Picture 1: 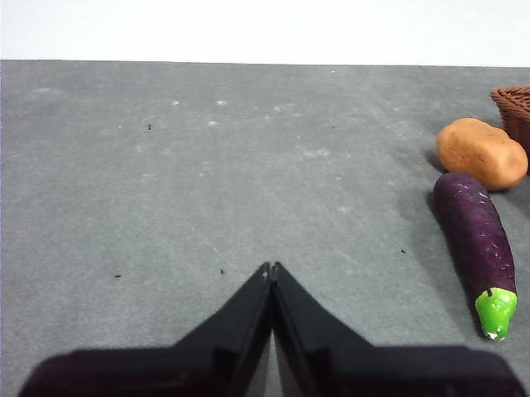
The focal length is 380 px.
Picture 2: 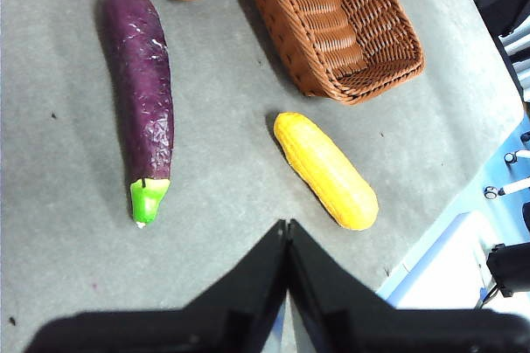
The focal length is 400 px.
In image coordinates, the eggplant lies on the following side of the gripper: left.
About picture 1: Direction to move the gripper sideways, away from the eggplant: left.
